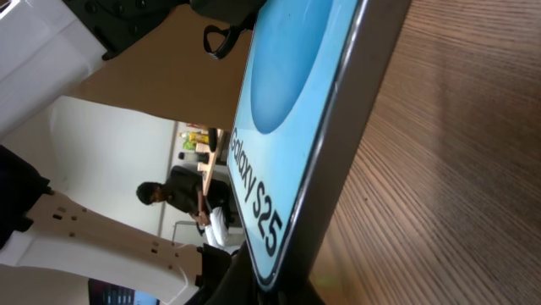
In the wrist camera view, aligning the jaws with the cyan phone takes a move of 0 in to the right and 3 in up.
